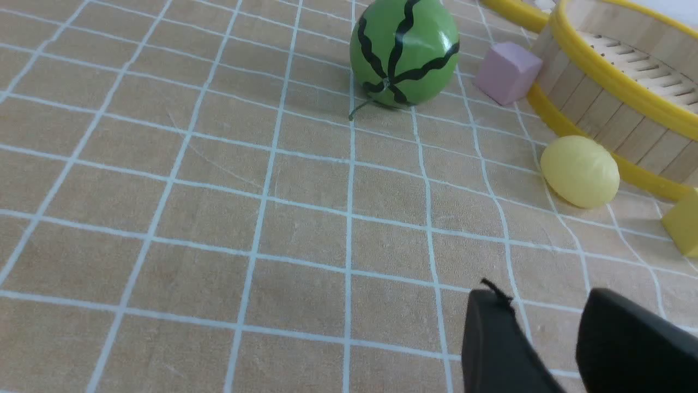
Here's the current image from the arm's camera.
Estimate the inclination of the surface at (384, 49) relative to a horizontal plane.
about 69 deg
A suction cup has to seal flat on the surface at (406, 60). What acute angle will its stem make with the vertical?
about 70 deg
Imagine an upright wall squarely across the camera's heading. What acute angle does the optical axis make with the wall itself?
about 47 deg
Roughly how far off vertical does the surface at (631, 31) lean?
about 2 deg
